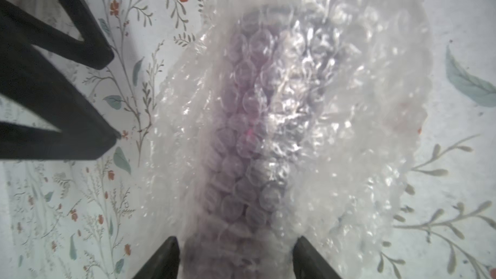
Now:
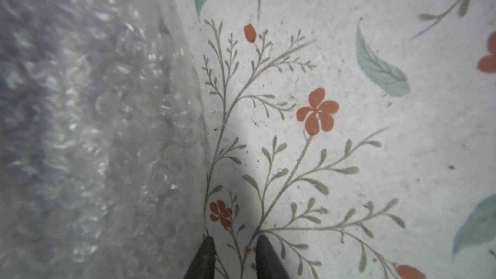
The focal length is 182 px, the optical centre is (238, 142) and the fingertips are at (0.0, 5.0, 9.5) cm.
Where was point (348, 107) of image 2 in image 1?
[437, 114]
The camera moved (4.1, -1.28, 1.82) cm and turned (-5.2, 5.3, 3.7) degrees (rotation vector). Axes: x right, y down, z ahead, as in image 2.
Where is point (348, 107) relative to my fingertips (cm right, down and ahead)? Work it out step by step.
Match in image 1: (437, 114)
Lens distortion: small
Without the rotation = (437, 114) rotated by (5.2, -5.3, -3.7) degrees = (404, 89)
Parallax in x = 404 - 348 = 56 px
Pixels from centre = 404 - 238 = 166 px
Depth = (focal length * move right - pixels from centre * move ahead) / parallax = (182 * 4.1 - 166 * 1.82) / 56 = (746.2 - 302.12) / 56 = 444.08 / 56 = 7.9 cm
Right of the camera = (x - centre x) * depth / focal length = (348 - 238) * 7.9 / 182 = 4.8 cm
Down from the camera = (y - centre y) * depth / focal length = (107 - 142) * 7.9 / 182 = -1.5 cm
Offset = (right, down, depth) - fingertips = (4.8, -1.5, 7.9) - (0.0, 5.0, 9.5) = (4.8, -6.5, -1.6) cm
If I closed now, would that point be between the fingertips? no
